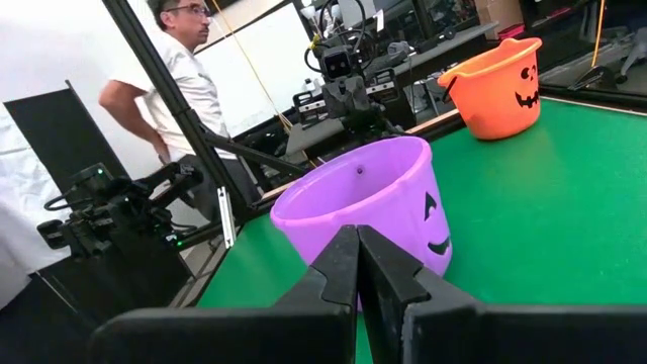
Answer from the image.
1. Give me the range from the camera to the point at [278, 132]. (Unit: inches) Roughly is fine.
about 154 in
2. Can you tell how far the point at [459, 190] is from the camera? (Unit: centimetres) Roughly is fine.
about 49 cm
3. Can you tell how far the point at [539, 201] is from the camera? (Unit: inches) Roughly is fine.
about 15 in
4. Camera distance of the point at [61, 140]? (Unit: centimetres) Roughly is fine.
about 206 cm
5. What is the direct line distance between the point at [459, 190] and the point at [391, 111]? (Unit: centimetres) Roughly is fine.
about 64 cm
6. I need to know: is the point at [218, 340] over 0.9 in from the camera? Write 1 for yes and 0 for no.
1
